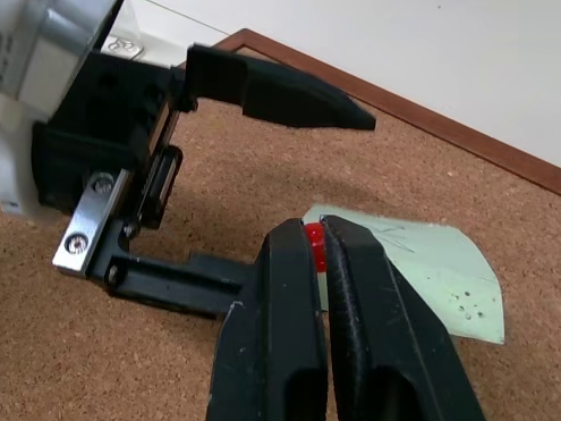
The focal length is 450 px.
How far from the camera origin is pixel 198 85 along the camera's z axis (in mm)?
171

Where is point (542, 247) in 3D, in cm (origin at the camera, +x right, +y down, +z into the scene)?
(12.2, 1.7, 21.1)

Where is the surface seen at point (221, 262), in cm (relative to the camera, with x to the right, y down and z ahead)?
(-1.8, 1.6, 13.9)

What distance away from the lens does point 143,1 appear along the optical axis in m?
0.423

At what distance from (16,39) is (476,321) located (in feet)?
0.489

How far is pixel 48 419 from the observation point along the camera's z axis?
17.1 cm

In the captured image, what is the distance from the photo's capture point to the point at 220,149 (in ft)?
0.867

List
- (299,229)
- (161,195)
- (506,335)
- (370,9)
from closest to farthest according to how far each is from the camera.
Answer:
(299,229), (161,195), (506,335), (370,9)

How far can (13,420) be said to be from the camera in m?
0.172

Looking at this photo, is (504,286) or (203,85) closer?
(203,85)

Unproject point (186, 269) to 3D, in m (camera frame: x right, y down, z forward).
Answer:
(-0.028, 0.018, 0.134)

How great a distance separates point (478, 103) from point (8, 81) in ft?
0.918

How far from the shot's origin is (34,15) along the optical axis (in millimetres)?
83

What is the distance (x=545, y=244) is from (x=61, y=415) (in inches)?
8.74

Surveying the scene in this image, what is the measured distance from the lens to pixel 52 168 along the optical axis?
13.3cm

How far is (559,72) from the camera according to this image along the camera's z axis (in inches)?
12.36

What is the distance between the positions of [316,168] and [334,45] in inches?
5.82

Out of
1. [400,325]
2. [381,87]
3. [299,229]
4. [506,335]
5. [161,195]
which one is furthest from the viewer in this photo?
[381,87]

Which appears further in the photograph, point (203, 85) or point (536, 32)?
point (536, 32)

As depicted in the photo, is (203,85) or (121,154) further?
(203,85)

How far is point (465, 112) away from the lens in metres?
0.290

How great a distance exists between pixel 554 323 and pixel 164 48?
32.9 centimetres

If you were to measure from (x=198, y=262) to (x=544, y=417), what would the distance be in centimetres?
13.7
